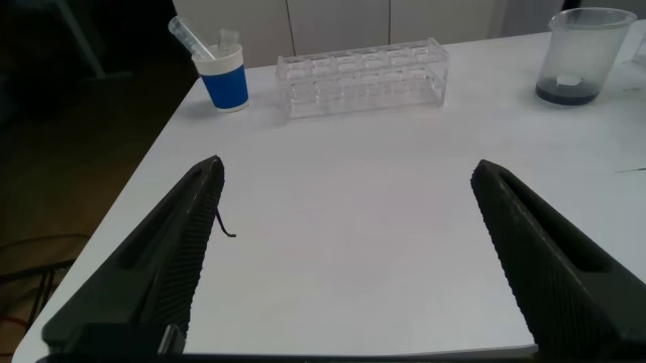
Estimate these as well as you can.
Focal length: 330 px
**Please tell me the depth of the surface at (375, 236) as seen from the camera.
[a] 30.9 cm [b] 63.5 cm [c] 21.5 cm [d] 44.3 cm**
a

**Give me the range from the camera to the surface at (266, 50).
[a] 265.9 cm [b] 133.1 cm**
b

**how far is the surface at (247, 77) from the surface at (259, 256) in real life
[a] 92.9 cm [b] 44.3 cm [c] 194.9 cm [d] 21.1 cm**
b

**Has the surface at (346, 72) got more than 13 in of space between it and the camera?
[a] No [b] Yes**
b

